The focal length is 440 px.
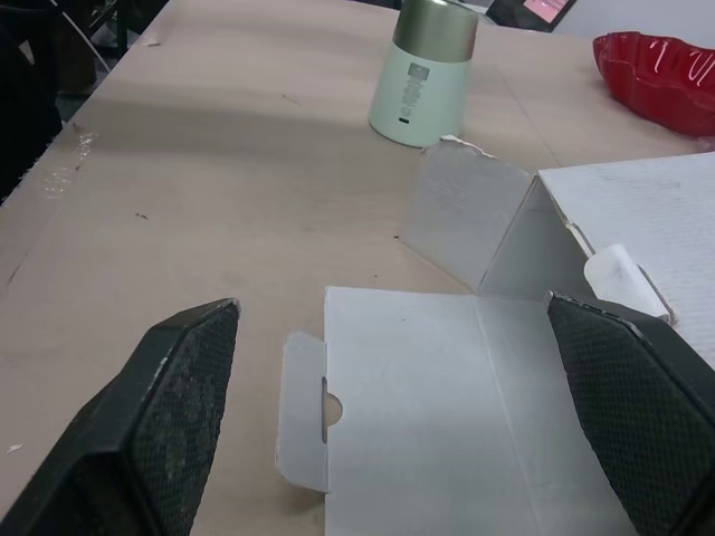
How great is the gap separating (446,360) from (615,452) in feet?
0.475

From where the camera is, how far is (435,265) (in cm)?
26.4

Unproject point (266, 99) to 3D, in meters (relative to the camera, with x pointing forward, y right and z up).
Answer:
(0.382, -0.081, 0.148)

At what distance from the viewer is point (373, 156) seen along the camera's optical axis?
345 millimetres

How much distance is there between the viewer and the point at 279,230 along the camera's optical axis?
0.885 feet

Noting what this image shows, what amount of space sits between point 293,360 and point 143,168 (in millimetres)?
178

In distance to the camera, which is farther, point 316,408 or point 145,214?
point 145,214

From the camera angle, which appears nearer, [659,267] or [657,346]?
[657,346]

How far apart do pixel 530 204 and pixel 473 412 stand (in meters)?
0.099

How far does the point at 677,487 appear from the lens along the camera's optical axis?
62 millimetres

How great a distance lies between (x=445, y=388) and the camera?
208mm

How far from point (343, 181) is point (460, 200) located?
114 millimetres

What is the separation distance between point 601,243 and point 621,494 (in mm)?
105

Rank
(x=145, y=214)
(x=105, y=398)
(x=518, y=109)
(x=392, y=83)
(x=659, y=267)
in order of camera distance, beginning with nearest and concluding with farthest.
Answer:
1. (x=105, y=398)
2. (x=659, y=267)
3. (x=145, y=214)
4. (x=392, y=83)
5. (x=518, y=109)

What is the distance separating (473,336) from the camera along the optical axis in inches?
9.13

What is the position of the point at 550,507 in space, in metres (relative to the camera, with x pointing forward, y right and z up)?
(0.176, 0.076, -0.096)

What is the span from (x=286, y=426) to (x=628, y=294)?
13.5 cm

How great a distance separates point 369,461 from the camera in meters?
0.179

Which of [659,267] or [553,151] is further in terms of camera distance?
[553,151]

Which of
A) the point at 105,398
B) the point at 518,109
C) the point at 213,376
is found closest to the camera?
the point at 105,398

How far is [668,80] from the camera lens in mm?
535

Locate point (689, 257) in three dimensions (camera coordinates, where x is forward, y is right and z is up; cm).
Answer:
(15.1, 11.4, 0.4)

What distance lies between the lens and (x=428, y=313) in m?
0.239
